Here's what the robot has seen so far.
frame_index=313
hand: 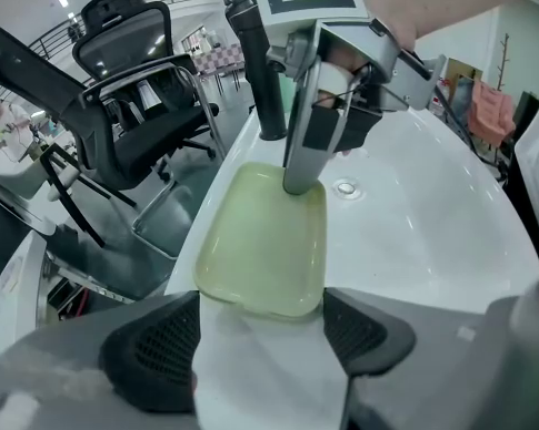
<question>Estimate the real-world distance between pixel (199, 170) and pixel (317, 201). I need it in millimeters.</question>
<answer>Close to 1091 millimetres.</answer>
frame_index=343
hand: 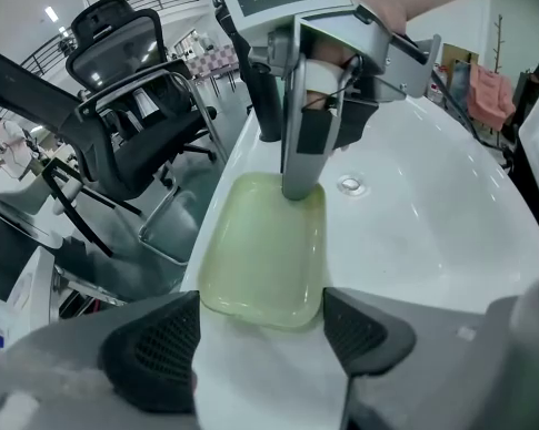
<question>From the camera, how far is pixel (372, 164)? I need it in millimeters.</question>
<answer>It's 301 millimetres away.</answer>
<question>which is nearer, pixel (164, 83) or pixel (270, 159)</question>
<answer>Pixel (270, 159), by the look of it.</answer>
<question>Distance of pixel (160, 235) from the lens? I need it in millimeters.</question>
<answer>Around 794 millimetres.</answer>
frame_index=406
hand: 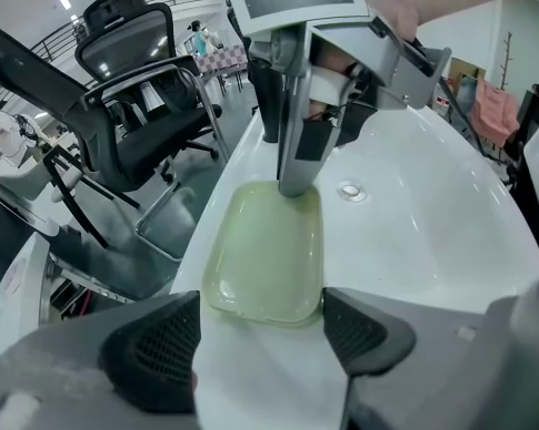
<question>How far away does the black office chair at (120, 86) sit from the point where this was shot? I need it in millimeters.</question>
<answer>I'd say 234 millimetres.</answer>
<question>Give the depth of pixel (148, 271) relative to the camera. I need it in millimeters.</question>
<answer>Close to 645 millimetres.</answer>
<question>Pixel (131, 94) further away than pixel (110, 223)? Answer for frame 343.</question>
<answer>no</answer>
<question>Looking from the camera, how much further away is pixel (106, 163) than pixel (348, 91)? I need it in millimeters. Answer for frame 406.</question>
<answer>209 millimetres more distance.</answer>
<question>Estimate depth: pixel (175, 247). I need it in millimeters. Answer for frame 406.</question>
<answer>698 millimetres, roughly.</answer>
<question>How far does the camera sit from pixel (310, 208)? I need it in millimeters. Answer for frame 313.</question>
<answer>It's 143 millimetres away.</answer>
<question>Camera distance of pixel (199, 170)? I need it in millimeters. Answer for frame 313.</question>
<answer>That's 1057 millimetres.</answer>
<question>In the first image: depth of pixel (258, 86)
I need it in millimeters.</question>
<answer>About 176 millimetres.</answer>
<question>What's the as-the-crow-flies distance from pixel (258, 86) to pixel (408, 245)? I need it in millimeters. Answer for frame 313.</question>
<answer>It's about 304 millimetres.</answer>
